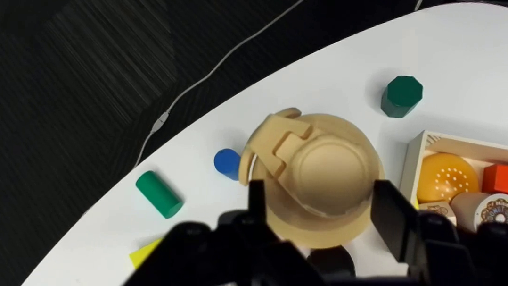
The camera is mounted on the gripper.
Sanity check: how long is the green cylinder at <156, 190> really in m? 0.062
What gripper opening do I need for the green cylinder at <156, 190> in m? 0.027
Camera-to-coffee pod at <479, 207> range in m? 0.328
